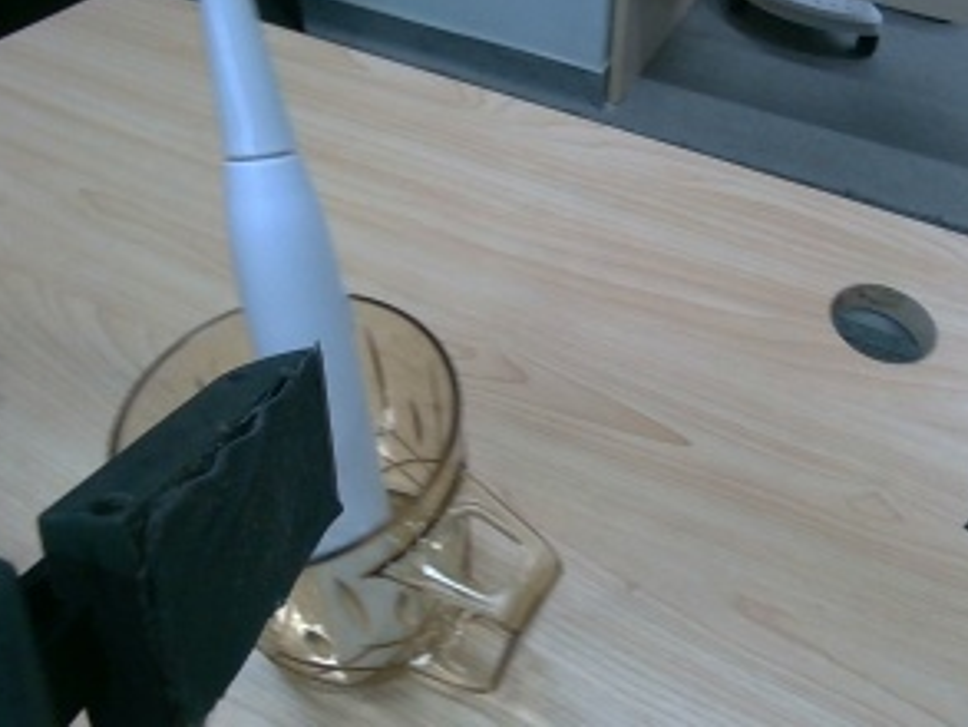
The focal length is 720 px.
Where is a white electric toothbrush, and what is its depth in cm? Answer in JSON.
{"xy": [295, 302], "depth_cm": 16.3}
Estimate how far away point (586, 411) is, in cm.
29.0
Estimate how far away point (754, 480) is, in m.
0.275
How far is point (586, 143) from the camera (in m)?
0.408
